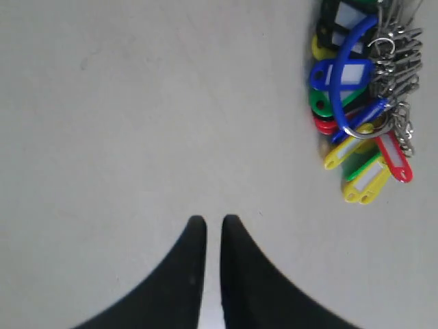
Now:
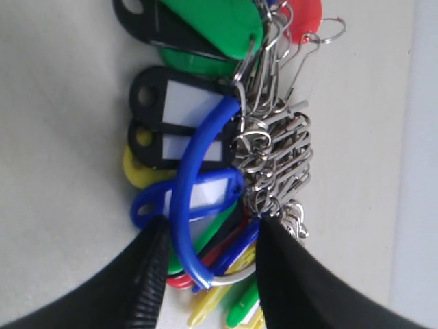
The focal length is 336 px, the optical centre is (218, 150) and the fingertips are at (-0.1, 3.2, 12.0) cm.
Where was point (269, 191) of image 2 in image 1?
[389, 86]
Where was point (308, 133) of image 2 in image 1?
[420, 53]
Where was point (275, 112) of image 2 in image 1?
[398, 32]
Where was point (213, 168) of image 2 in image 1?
[357, 57]
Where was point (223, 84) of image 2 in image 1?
[368, 8]
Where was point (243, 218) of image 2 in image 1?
[369, 99]
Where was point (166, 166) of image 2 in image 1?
[332, 49]
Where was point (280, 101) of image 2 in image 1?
[402, 26]
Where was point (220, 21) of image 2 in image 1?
out of view
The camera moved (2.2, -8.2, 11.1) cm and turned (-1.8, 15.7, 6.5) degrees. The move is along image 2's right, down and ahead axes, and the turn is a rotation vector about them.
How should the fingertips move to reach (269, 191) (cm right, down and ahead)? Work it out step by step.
Match in image 1: (389, 86)
Lens distortion: small
Corrected for the turn = (389, 86) rotated by (1.8, -15.7, -6.5) degrees = (278, 69)
Disparity in y = 69 - 191 = -122 px
Pixels from centre = 69 - 150 = -81 px
Depth = (focal length × move down - pixels from centre × move ahead) / disparity = (336 × (-8.2) - (-81) × 11.1) / (-122) = (-2755.2 - (-899.1)) / (-122) = -1856.1 / (-122) = 15.2 cm
Right of the camera = (x - centre x) × depth / focal length = (269 - 218) × 15.2 / 336 = 2.3 cm
Down from the camera = (y - centre y) × depth / focal length = (191 - 150) × 15.2 / 336 = 1.9 cm
Offset = (right, down, depth) - fingertips = (2.3, 1.9, 15.2) - (-0.1, 3.2, 12.0) = (2.4, -1.3, 3.2) cm
Between the fingers? no
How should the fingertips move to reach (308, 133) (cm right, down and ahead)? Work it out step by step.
Match in image 1: (420, 53)
Lens distortion: small
Corrected for the turn = (420, 53) rotated by (1.8, -15.7, -6.5) degrees = (300, 37)
Disparity in y = 37 - 133 = -96 px
Pixels from centre = 37 - 150 = -113 px
Depth = (focal length × move down - pixels from centre × move ahead) / disparity = (336 × (-8.2) - (-113) × 11.1) / (-96) = (-2755.2 - (-1254.3)) / (-96) = -1500.9 / (-96) = 15.6 cm
Right of the camera = (x - centre x) × depth / focal length = (308 - 218) × 15.6 / 336 = 4.2 cm
Down from the camera = (y - centre y) × depth / focal length = (133 - 150) × 15.6 / 336 = -0.8 cm
Offset = (right, down, depth) - fingertips = (4.2, -0.8, 15.6) - (-0.1, 3.2, 12.0) = (4.3, -4.0, 3.6) cm
Between the fingers? no
